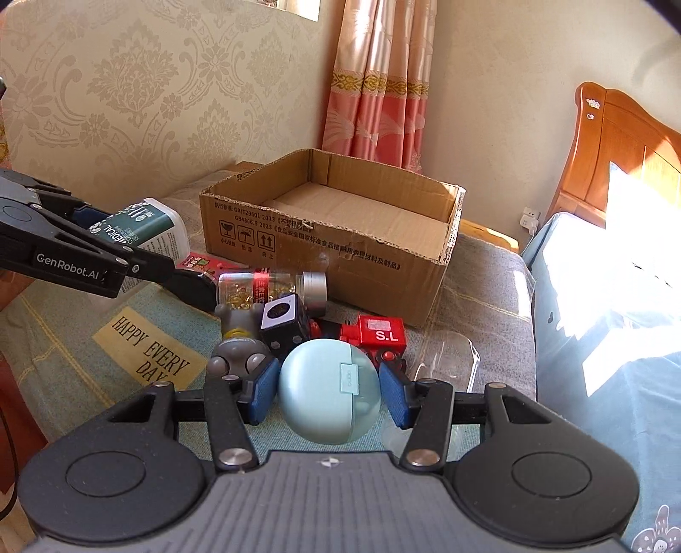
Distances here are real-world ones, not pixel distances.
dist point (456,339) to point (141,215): 287 mm
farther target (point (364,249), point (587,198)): point (587,198)
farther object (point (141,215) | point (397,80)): point (397,80)
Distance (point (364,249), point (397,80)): 906 mm
